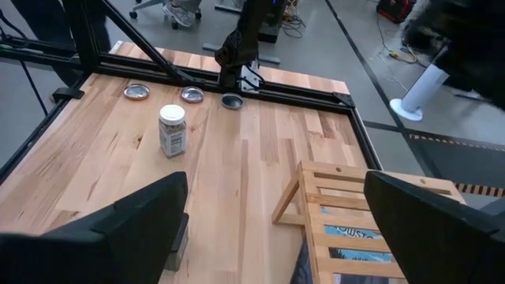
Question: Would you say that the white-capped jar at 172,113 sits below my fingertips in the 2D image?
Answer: No.

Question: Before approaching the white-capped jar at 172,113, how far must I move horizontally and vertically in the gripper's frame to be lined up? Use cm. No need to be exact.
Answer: Left 16 cm, then down 6 cm.

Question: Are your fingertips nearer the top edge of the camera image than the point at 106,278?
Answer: Yes.

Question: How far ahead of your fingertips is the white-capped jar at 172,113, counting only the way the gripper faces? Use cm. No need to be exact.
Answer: 36 cm.

